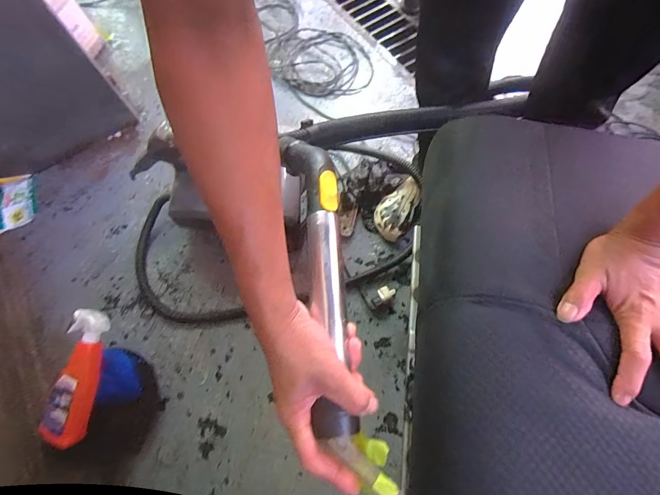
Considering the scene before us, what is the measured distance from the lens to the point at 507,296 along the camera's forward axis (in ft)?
1.133

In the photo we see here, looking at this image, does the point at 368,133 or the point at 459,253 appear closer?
the point at 459,253

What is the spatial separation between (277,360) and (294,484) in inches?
25.51

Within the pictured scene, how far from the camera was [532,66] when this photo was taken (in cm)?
94.5

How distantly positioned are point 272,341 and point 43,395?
0.924 meters

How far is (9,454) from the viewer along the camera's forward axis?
78.8 cm

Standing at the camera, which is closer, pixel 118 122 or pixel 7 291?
pixel 7 291

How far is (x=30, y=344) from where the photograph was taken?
901 mm

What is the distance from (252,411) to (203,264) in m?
0.422

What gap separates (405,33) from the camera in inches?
52.18

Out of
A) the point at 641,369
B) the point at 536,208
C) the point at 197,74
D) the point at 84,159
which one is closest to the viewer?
the point at 197,74

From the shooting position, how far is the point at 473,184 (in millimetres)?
410

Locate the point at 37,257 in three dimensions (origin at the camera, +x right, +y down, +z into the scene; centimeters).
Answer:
(-87.2, 3.0, 103.7)

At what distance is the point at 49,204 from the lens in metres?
1.119

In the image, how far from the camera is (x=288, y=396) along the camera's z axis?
0.290m

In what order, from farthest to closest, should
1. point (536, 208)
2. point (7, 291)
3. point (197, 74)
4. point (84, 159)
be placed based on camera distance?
1. point (84, 159)
2. point (7, 291)
3. point (536, 208)
4. point (197, 74)

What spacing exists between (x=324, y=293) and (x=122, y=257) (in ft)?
3.005

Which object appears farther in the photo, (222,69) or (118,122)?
(118,122)

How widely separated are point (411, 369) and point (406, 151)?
80.0cm

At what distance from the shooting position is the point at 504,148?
0.417 m

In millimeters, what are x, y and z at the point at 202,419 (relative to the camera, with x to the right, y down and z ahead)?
(-305, 410, 830)

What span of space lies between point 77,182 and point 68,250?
24.8 cm

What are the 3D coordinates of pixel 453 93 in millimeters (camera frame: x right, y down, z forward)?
(246, -307, 694)
